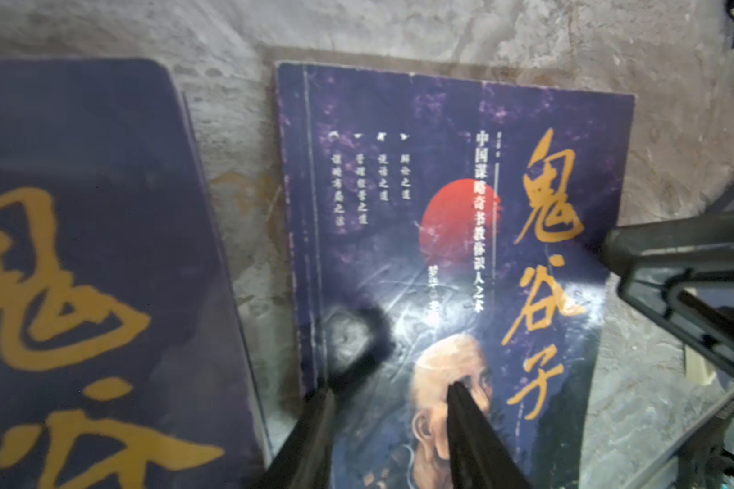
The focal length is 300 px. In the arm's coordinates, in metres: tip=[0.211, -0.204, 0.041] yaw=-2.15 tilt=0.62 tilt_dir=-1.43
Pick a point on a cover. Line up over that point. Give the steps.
Cover: pixel (454, 183)
Where the gripper would land: (373, 375)
Offset right in the image ≈ 0.031 m
Offset up in the image ≈ 0.063 m
Image right, in the arm's axes = (cos(yaw), sin(yaw)) = (cos(-2.15), sin(-2.15)) = (-0.547, -0.837)
Image up, in the arm's axes = (-sin(yaw), cos(yaw)) = (0.837, -0.547)
Move = offset right × image right + offset up × image up = 0.031 × (-0.547, -0.837) + 0.063 × (0.837, -0.547) = (0.036, -0.060) m
Target = tip + move = (0.211, -0.204) + (0.036, -0.060) = (0.247, -0.264) m
Length of the move = √(0.036² + (-0.060)²) = 0.070 m
Lined up already (within 0.02 m)? 0.070 ≥ 0.02, so no
